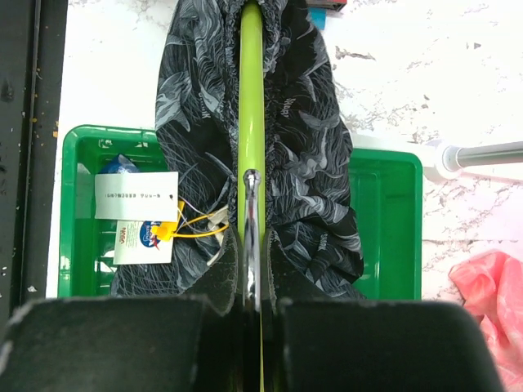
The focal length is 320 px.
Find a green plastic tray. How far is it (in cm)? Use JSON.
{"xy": [386, 177], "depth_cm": 41.1}
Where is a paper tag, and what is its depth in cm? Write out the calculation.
Pixel: (127, 196)
Opposite edges: (136, 173), (136, 220)
Size in the image = 220 - 173 = 47 px
Actual size ~ 4.5 cm
Distance from the camera = focal length * actual size / size in the image = 320 * 4.5 / 47 = 30.6 cm
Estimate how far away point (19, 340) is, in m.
0.032
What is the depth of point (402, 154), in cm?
36.7
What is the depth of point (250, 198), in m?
0.131
